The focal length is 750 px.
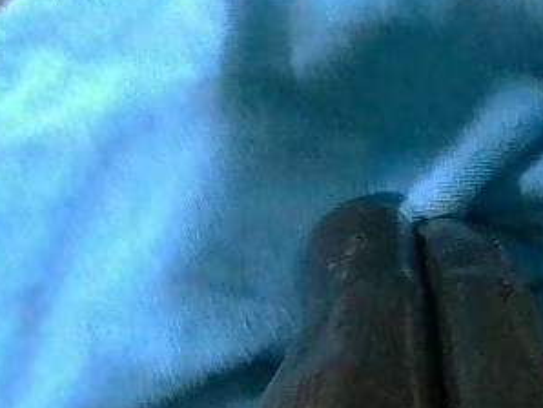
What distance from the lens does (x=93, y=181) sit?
0.11 meters

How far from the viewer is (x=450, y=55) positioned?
0.320 feet

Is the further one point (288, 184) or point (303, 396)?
point (288, 184)

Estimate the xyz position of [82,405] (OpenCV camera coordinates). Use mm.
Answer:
(-24, 26, 99)

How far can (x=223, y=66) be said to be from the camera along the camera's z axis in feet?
0.32

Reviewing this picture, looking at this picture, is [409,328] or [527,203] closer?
[409,328]

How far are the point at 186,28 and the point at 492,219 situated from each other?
0.05 metres

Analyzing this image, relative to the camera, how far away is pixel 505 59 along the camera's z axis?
0.10 meters

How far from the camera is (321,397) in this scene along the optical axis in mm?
62

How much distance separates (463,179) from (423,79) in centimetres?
1.5

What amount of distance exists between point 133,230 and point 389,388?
0.05 m

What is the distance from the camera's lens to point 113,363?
99 mm

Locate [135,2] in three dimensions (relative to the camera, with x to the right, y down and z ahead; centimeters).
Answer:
(-1.9, -2.9, 10.9)

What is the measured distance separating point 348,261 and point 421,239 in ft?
0.05

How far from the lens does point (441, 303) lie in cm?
7.5

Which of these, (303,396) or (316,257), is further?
(316,257)

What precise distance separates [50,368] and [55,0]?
55 mm

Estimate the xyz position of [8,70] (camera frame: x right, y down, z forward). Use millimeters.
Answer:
(-41, -21, 123)

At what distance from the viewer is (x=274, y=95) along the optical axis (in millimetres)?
100

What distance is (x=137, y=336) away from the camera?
9.9 cm

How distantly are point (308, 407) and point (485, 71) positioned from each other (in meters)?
0.06
